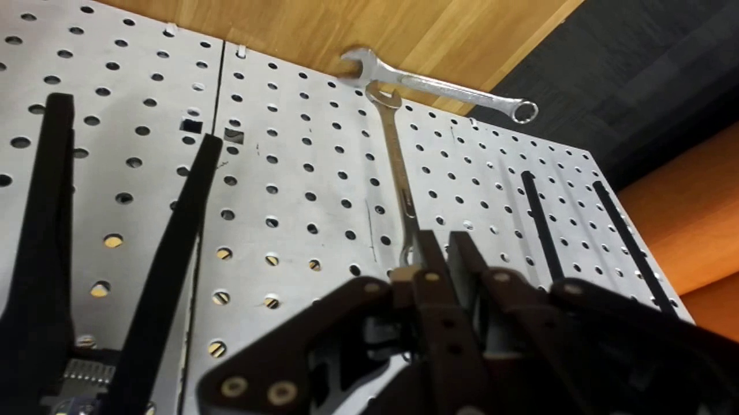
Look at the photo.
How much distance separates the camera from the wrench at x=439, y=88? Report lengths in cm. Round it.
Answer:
41
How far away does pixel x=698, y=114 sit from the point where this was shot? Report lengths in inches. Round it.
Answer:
66
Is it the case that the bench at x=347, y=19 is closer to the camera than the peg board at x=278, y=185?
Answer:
No
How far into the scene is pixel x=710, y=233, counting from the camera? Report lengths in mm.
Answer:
1049
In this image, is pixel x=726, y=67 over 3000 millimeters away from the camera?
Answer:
No
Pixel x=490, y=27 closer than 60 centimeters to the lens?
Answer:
Yes
